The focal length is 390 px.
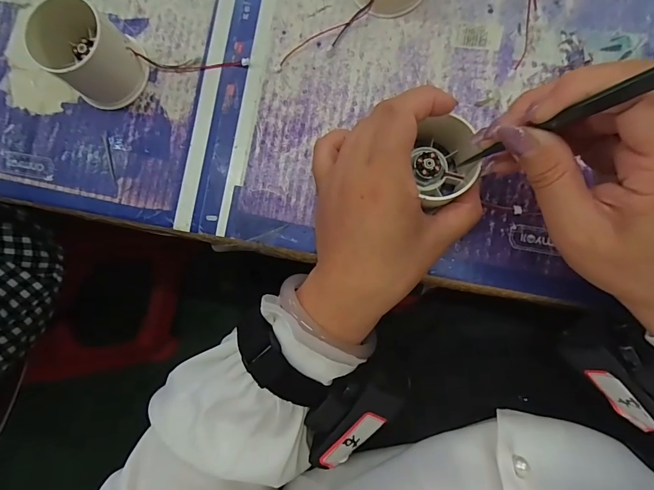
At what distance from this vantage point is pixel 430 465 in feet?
0.681

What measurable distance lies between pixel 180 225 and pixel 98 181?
7.2 centimetres

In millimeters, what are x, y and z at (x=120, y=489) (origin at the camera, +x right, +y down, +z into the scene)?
(-129, 153, 243)

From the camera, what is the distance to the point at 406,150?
19.6cm

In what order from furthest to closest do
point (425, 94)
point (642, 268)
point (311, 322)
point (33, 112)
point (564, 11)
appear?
point (33, 112)
point (564, 11)
point (311, 322)
point (425, 94)
point (642, 268)

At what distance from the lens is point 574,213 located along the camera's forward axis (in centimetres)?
17.1

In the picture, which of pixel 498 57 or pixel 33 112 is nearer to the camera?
pixel 498 57

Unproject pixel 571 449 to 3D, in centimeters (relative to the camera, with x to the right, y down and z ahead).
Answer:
(13.2, 11.0, 20.8)

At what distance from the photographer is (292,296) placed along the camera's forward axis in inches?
9.22

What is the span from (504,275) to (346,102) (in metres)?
0.159

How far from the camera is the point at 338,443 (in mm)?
238

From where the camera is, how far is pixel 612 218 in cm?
16.7

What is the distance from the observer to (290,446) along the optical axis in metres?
0.236

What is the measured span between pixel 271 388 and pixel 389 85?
0.700 ft

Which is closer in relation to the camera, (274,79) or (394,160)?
(394,160)

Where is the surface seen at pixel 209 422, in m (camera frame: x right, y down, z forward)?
(-0.071, 0.107, 0.233)

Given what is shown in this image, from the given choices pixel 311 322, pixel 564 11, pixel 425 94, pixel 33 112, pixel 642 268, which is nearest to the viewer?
pixel 642 268

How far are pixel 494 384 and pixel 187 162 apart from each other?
0.288 metres

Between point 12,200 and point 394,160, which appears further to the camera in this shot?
point 12,200

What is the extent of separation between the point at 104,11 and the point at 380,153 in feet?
0.806

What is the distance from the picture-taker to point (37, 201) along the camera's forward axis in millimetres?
285

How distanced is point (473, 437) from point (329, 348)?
0.096 m

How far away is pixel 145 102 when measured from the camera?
0.922 feet
